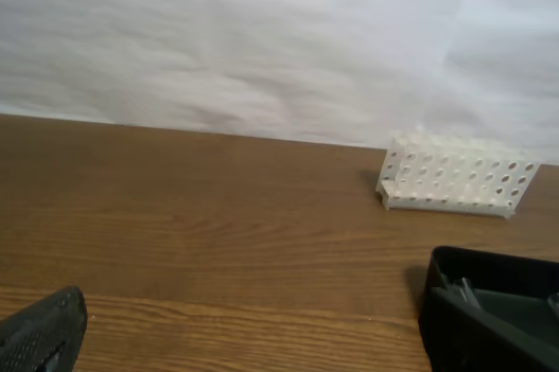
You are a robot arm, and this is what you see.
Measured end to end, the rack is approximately 19.4 centimetres.
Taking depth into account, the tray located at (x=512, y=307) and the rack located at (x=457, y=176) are 17.8 centimetres apart.
